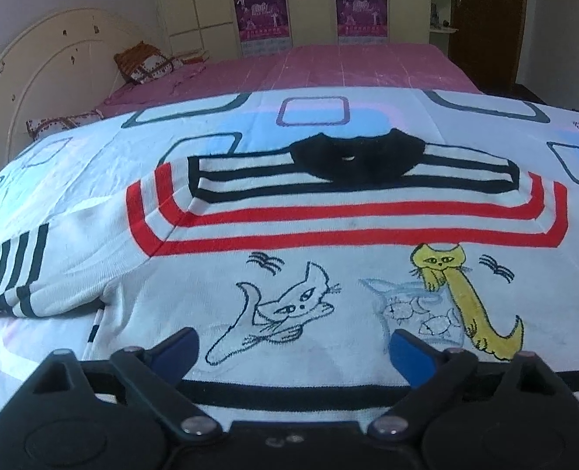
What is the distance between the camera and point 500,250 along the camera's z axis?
238mm

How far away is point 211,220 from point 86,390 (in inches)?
9.56

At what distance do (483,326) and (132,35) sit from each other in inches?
88.56

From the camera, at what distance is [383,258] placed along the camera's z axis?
0.247 meters

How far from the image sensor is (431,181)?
1.015ft

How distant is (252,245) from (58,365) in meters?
0.204

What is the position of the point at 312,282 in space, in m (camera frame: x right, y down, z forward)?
(0.017, 0.035, 0.239)

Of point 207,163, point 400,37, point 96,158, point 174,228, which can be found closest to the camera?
point 174,228

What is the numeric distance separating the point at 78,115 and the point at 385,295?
1.445 meters

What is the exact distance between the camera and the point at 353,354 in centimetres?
19.4

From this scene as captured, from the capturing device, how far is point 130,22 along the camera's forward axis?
1563mm

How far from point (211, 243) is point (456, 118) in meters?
0.393

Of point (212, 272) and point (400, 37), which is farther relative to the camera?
point (400, 37)

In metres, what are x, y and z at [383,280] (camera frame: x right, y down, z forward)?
(0.069, 0.033, 0.233)

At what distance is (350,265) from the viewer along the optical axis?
9.69 inches

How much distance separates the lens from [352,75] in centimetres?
122.3

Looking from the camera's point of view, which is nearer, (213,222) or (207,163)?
(213,222)

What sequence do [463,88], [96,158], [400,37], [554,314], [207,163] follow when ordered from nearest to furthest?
1. [554,314]
2. [207,163]
3. [96,158]
4. [463,88]
5. [400,37]

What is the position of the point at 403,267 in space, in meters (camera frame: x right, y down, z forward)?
(0.087, 0.025, 0.239)

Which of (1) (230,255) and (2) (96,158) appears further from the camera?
(2) (96,158)

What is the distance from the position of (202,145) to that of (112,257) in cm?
21.1

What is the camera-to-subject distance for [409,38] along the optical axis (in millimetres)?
2047

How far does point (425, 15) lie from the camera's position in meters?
1.901
